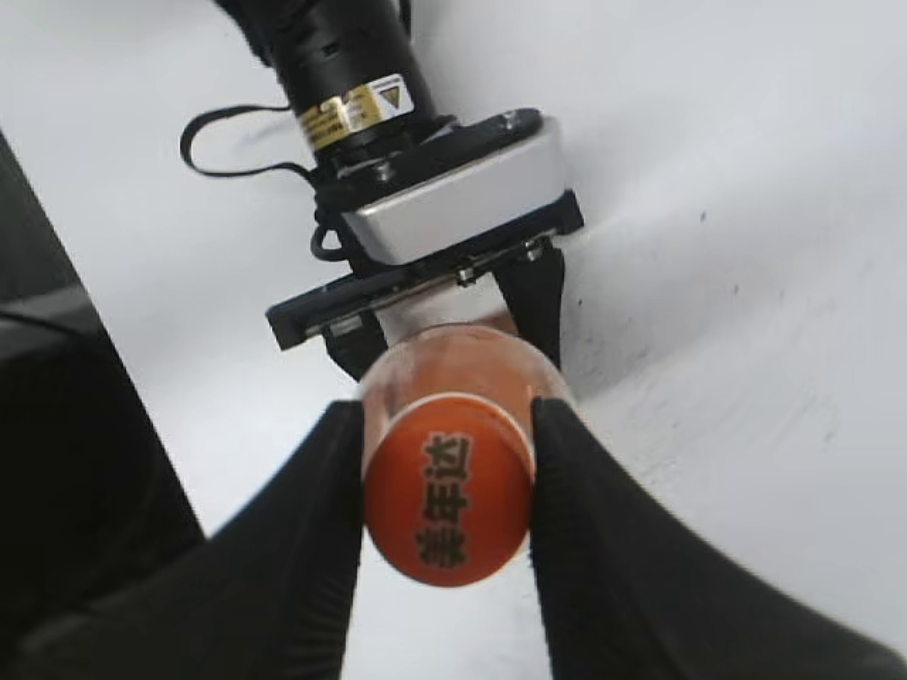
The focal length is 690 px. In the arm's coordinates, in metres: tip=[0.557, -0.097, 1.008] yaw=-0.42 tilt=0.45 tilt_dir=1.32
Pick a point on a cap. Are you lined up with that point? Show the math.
Cap: at (447, 488)
Spot straight below the gripper: (450, 459)
Error right in the picture ≈ 0.000 m
Error up in the picture ≈ -0.002 m
Picture right, in the arm's axes = (cos(yaw), sin(yaw)) = (cos(-0.42), sin(-0.42)) = (0.913, -0.408)
Picture up, in the arm's axes = (-sin(yaw), cos(yaw)) = (0.408, 0.913)
Move = error right × picture right + error up × picture up = 0.000 × (0.913, -0.408) + (-0.002) × (0.408, 0.913) = (-0.001, -0.002) m
Target = tip + move = (0.557, -0.097) + (-0.001, -0.002) = (0.556, -0.099) m
Length of the move = √((-0.001)² + (-0.002)²) = 0.002 m
Lined up (within 0.02 m)? 0.002 < 0.02, so yes
